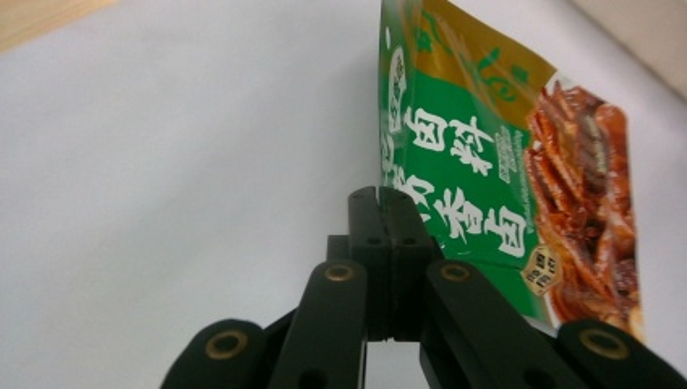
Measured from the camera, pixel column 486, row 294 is 67mm away.
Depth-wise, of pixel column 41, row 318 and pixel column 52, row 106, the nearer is pixel column 41, row 318.
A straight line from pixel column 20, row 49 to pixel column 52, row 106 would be 40mm long.
